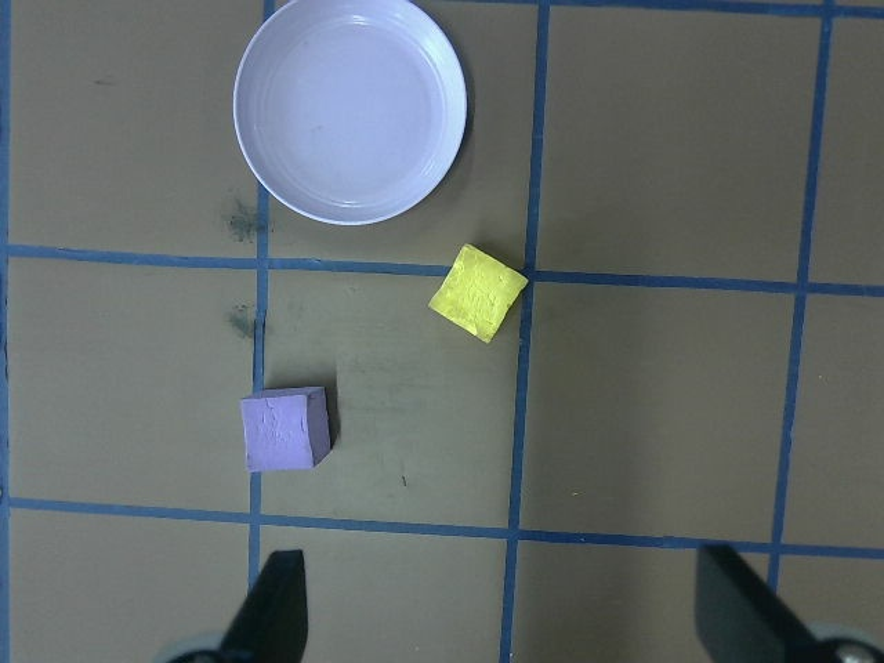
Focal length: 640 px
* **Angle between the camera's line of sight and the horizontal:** 85°
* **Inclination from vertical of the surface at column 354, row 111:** 89°
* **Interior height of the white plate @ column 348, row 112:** 0.8 inches
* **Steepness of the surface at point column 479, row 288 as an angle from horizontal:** 1°
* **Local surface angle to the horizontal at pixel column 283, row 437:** 2°
